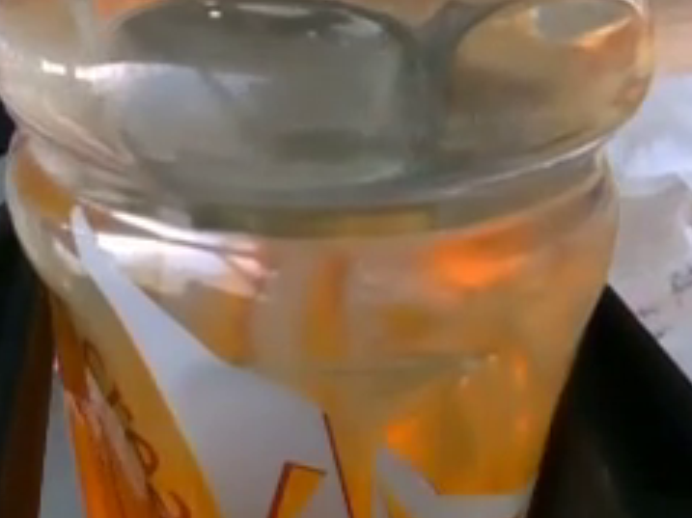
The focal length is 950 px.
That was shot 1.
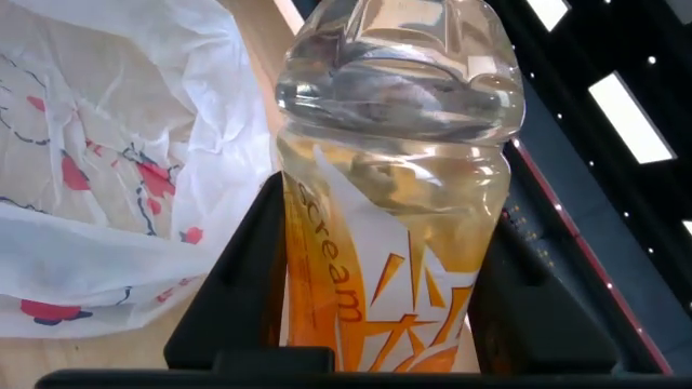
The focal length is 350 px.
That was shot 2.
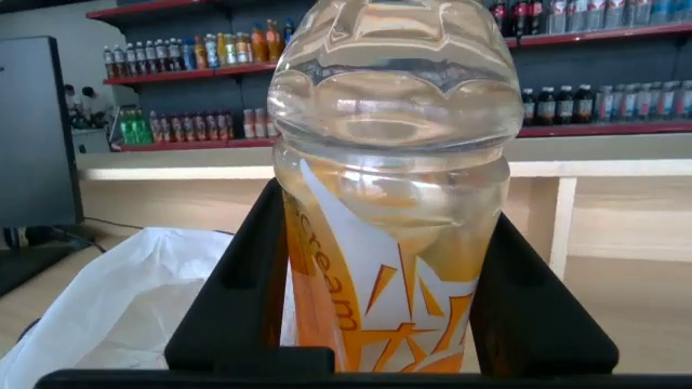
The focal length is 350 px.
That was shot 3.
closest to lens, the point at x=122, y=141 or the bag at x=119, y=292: the bag at x=119, y=292
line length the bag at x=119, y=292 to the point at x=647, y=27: 1998 millimetres
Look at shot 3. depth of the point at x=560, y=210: 413 millimetres
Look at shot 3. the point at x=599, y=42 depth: 1584 millimetres
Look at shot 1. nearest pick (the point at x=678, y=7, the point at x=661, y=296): the point at x=661, y=296
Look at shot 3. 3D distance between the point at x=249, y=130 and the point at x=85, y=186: 1243 millimetres
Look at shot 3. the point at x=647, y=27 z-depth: 1449 millimetres
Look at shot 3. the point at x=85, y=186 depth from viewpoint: 705 millimetres
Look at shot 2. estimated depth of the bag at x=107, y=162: 269 millimetres
